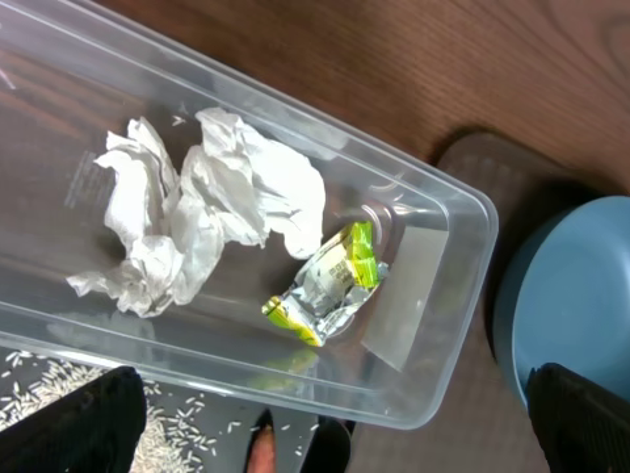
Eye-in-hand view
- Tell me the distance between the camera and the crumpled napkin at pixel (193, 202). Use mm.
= 223
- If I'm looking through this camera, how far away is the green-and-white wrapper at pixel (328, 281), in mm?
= 297
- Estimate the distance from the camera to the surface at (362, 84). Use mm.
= 303
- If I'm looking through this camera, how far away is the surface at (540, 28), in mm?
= 347
